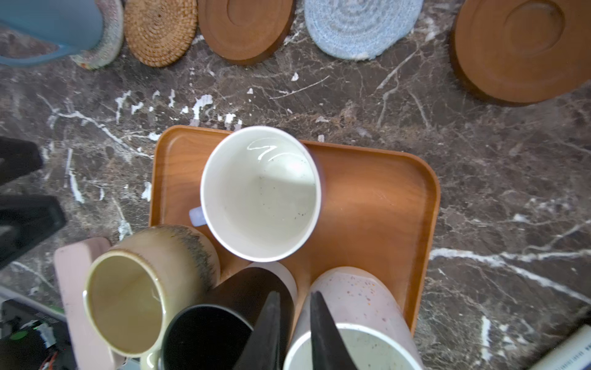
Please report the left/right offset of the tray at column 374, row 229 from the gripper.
right: 0.082m
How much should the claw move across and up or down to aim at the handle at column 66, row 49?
left: 0.273m; up: 0.113m
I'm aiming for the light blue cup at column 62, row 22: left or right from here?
left
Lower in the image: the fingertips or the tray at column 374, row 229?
the fingertips
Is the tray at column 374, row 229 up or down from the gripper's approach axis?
down
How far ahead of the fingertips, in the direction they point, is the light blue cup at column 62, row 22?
0.224m
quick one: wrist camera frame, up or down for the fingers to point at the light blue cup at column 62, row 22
up
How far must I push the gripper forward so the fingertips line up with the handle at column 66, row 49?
0.236m
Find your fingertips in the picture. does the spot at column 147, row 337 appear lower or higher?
lower
